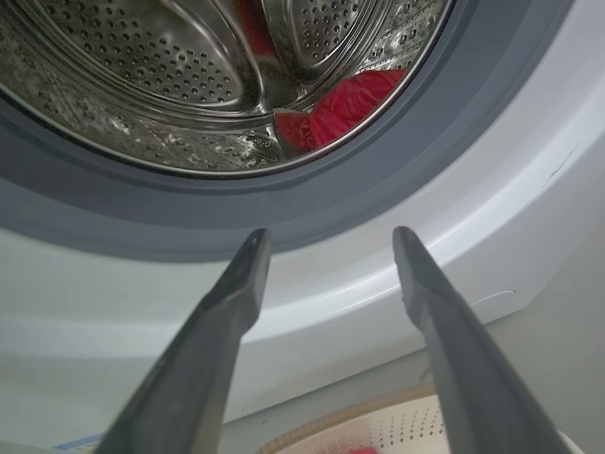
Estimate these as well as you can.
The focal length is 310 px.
The estimated depth of the plain red garment near [346, 107] from the camera is 0.342 meters.
In camera coordinates, the point at [516, 24] has a depth of 0.156 meters.
A string stretched from the plain red garment near [346, 107] to the point at [516, 24] would measure 0.200 meters.
